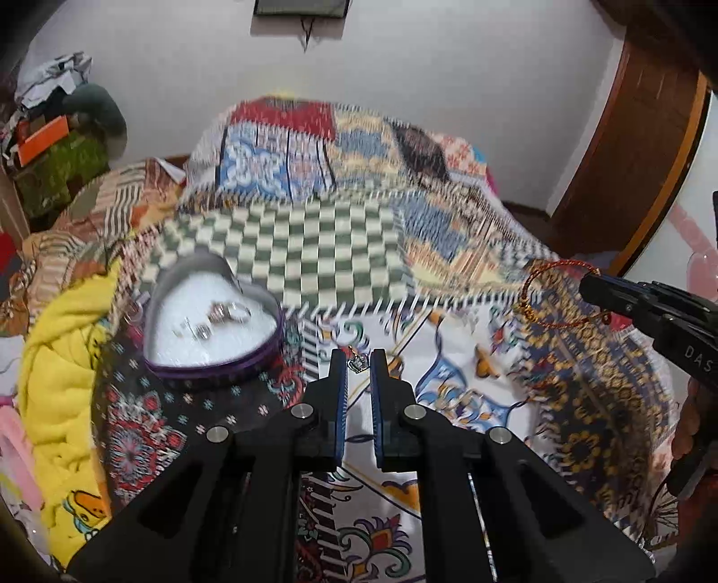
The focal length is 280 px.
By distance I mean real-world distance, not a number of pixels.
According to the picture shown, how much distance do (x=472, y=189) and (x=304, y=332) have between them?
1.940ft

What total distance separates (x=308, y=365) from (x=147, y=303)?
0.463 feet

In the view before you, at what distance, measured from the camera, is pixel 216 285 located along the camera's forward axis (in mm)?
183

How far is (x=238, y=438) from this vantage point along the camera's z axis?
0.064 meters

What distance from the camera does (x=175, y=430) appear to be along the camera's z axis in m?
0.131

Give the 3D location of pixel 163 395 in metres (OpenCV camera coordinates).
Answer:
(-0.136, 0.074, 0.144)

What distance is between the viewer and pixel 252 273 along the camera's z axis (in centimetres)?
22.4

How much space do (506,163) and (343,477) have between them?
1.956m

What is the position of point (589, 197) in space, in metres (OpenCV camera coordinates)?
(1.663, -0.662, 1.400)

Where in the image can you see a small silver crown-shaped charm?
(359,363)

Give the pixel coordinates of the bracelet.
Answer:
(557, 292)

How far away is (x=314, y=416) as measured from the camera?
0.075 metres

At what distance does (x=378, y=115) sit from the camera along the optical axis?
62.7 cm

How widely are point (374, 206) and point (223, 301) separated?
0.169 meters

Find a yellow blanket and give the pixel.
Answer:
(59, 367)

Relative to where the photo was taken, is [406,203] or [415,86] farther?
[415,86]

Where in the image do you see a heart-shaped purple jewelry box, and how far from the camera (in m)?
(210,323), 0.163 m

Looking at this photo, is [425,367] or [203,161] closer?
[425,367]

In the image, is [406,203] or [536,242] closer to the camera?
[406,203]

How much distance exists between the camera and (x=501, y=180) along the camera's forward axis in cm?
163.9

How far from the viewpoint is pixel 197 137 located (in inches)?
41.48

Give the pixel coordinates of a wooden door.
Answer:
(628, 157)
